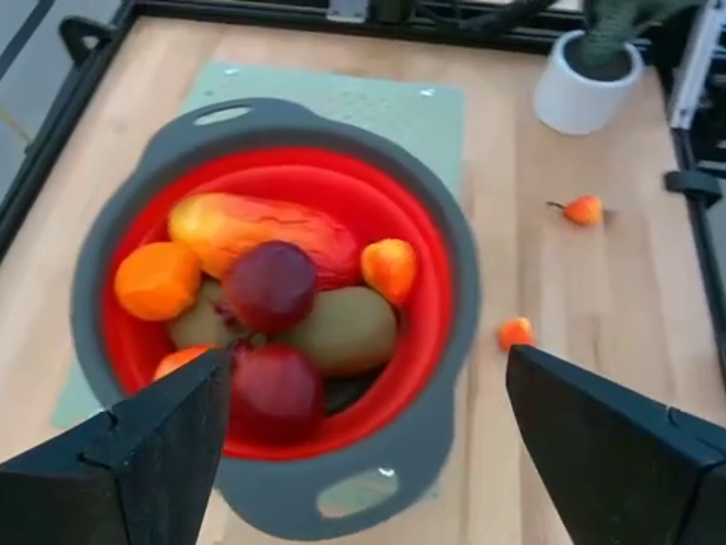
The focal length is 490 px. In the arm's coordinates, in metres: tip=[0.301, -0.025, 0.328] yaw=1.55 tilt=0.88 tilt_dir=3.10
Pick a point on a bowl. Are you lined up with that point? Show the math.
Bowl: pixel (362, 439)
Going straight down, the gripper lands at: (340, 454)
Offset right in the picture ~ 0.009 m
Offset up in the picture ~ 0.006 m
Picture right, in the arm's axes = (cos(yaw), sin(yaw)) = (cos(1.55), sin(1.55)) = (0.021, 1.000)
Picture up, in the arm's axes = (-sin(yaw), cos(yaw)) = (-1.000, 0.021)
Move = offset right * picture right + offset up * picture up = 0.009 * (0.021, 1.000) + 0.006 * (-1.000, 0.021) = (-0.006, 0.009) m
Goal = tip + move = (0.301, -0.025) + (-0.006, 0.009) = (0.295, -0.016) m
Length of the move = sqrt((-0.006)**2 + 0.009**2) = 0.011 m
Lined up (within 0.02 m)? 0.011 < 0.02, so yes
